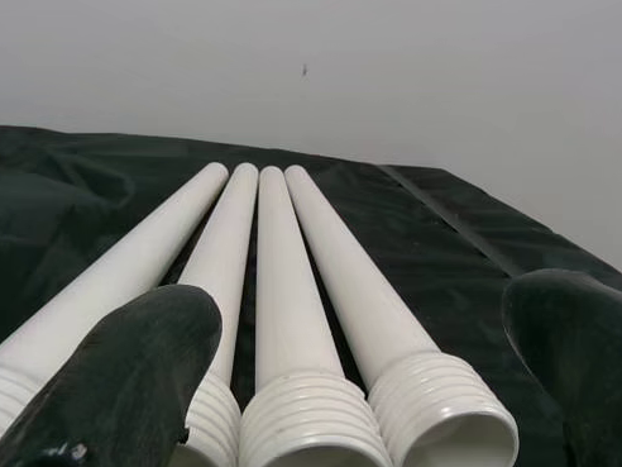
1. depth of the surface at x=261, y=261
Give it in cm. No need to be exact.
29 cm
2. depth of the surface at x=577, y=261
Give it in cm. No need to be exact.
42 cm
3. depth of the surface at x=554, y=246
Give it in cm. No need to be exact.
46 cm
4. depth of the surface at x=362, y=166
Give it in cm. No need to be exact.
66 cm
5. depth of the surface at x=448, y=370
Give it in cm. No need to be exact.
17 cm
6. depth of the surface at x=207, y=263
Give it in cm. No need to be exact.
26 cm
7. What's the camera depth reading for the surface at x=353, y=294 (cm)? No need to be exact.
25 cm
